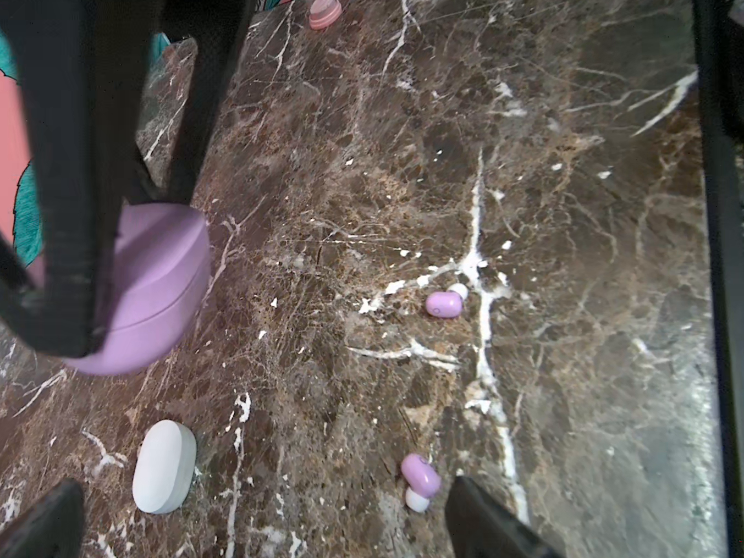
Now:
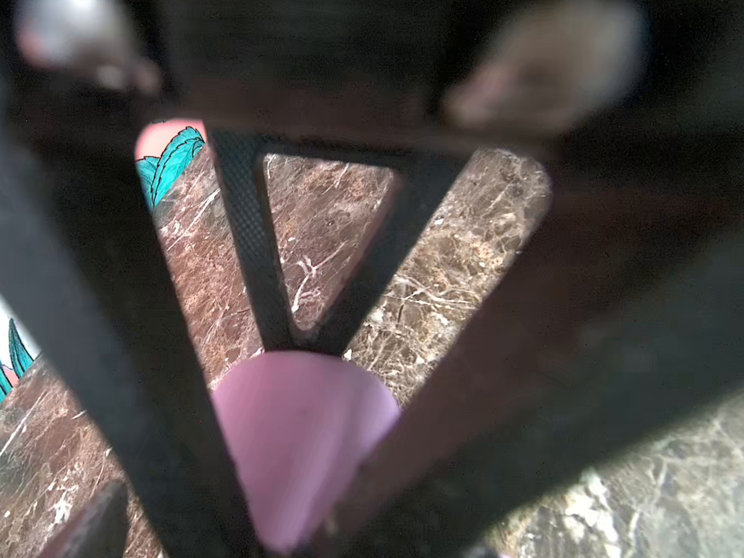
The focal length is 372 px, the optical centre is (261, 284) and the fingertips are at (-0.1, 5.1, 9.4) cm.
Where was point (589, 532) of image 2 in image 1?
[484, 419]
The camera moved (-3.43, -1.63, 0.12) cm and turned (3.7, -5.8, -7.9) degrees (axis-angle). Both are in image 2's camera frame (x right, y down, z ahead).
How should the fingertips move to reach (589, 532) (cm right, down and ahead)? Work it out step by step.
In image 1: (484, 419)
Lens distortion: small
With the camera's turn undone = (484, 419) rotated by (-3.7, 5.8, 7.9) degrees = (521, 493)
Shift in x = 521 - 589 = -68 px
Pixels from centre = 521 - 261 = 260 px
Depth = (focal length * move right - pixels from centre * move ahead) / shift = (372 * (-3.43) - 260 * 0.12) / (-68) = (-1275.96 - 31.2) / (-68) = -1307.16 / (-68) = 19.2 cm
Right of the camera ≈ 17.0 cm
Down from the camera ≈ 12.0 cm
Offset = (right, down, depth) - fingertips = (17.0, 12.0, 19.2) - (-0.1, 5.1, 9.4) = (17.1, 6.9, 9.8) cm
Between the fingers? no
